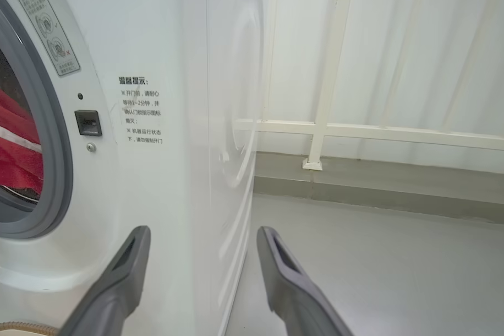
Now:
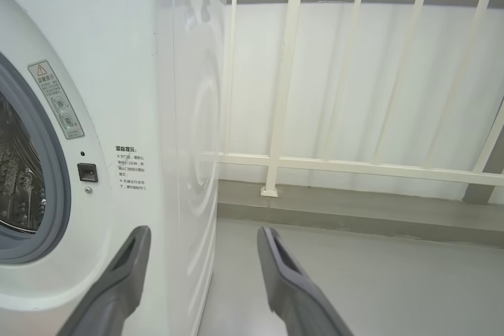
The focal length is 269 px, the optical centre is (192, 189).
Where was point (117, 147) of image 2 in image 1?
[121, 79]
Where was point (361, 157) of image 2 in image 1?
[426, 124]
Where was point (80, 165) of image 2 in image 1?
[78, 113]
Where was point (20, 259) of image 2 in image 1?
[25, 233]
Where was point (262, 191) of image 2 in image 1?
[304, 164]
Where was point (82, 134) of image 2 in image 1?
[77, 67]
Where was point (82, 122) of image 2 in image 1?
[75, 48]
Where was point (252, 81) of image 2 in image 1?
[296, 34]
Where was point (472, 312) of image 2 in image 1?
out of view
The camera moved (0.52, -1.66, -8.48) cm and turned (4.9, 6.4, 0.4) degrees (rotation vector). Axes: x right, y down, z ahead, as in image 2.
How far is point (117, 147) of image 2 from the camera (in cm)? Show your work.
Match in image 1: (121, 79)
Lens distortion: small
Corrected for the turn = (121, 79) rotated by (-4.9, -6.4, -0.4) degrees = (90, 102)
Shift in y = 102 - 147 = -45 px
Pixels from centre = 102 - 189 = -87 px
Depth = (focal length × move down - pixels from centre × move ahead) / shift = (269 × (-1.66) - (-87) × (-8.48)) / (-45) = (-446.54 - 737.76) / (-45) = -1184.3 / (-45) = 26.3 cm
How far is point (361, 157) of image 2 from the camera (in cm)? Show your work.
Match in image 1: (426, 124)
Lens distortion: too large to triangulate
Depth ≈ 105.4 cm
